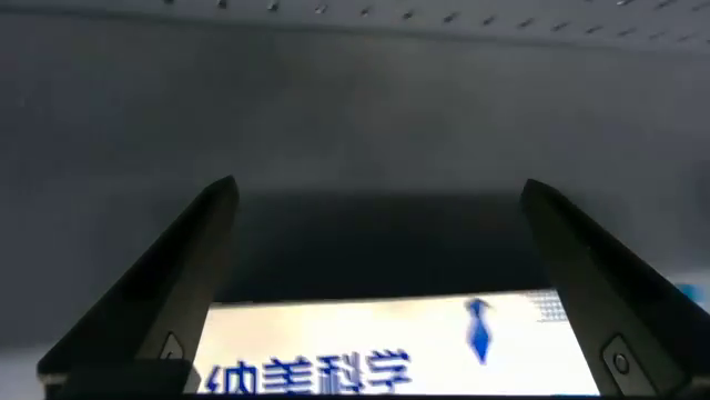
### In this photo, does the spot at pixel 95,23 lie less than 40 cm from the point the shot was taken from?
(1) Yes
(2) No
(1)

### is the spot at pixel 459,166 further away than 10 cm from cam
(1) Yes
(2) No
(1)

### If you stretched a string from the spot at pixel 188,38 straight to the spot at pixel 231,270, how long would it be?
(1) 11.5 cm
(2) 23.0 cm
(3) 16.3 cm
(1)

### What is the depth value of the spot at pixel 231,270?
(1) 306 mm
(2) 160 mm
(2)

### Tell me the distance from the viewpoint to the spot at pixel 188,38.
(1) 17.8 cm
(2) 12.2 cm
(1)

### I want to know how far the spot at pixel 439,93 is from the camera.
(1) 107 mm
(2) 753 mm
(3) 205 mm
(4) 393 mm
(3)

